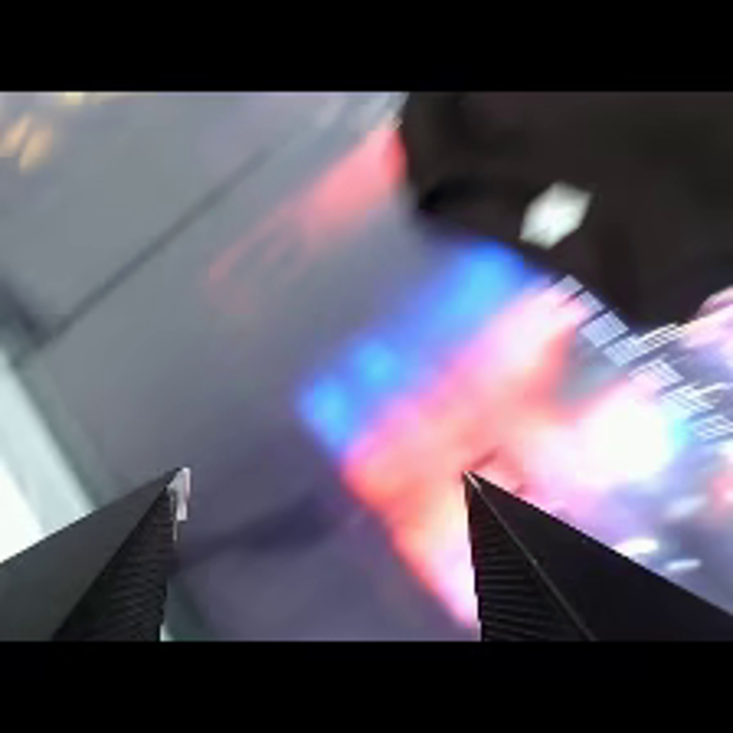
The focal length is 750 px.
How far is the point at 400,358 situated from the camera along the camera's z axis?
0.543m

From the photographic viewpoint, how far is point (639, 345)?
48.9 centimetres

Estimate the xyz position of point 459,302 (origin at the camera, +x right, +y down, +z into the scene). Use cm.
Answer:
(10.2, -7.5, 54.2)

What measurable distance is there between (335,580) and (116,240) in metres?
0.372

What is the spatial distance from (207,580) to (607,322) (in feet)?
1.081

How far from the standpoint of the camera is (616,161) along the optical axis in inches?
20.51

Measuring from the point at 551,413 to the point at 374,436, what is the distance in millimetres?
120

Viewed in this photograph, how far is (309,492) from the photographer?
0.533m

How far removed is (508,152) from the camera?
0.550 meters

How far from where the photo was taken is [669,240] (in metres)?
0.495

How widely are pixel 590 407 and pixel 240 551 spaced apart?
25.9 centimetres

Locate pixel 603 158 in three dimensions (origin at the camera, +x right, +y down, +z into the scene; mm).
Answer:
(199, -173, 525)

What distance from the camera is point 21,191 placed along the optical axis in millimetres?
740

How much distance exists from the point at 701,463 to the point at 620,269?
5.46 inches

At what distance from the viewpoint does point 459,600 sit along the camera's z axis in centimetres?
47.4

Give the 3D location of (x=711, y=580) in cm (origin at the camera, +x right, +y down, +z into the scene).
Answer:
(22.6, 10.0, 43.2)

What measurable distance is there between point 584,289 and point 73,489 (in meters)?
0.417

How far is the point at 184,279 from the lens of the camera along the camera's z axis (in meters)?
0.634
